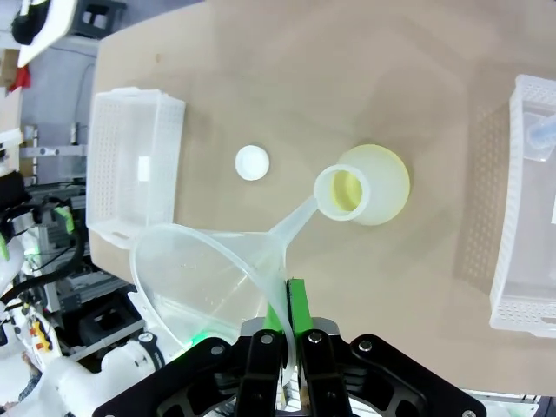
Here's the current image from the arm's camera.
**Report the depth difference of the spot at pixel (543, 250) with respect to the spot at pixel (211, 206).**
-9 inches

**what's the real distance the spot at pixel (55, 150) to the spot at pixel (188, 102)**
45 inches

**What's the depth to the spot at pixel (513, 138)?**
12 inches

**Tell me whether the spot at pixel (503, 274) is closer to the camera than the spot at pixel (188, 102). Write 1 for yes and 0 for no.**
1

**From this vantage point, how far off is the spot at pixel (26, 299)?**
59 inches

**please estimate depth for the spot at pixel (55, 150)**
48 inches

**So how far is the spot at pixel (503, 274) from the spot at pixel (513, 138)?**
6 inches

